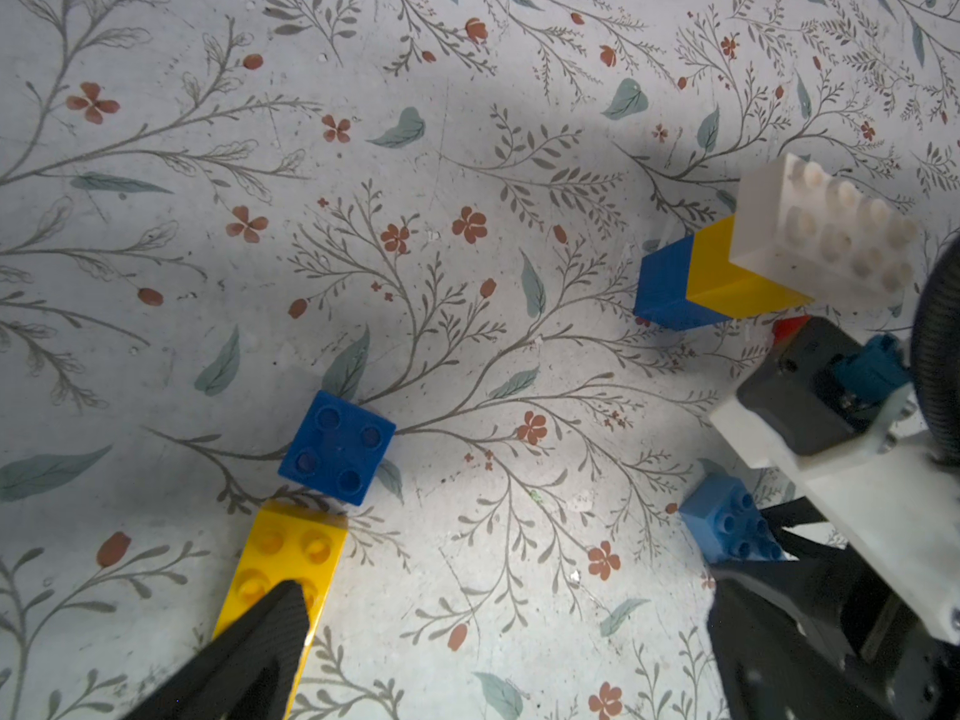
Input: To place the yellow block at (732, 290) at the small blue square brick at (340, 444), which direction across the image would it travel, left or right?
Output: Left
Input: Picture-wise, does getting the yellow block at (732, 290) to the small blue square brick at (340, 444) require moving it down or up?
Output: Down
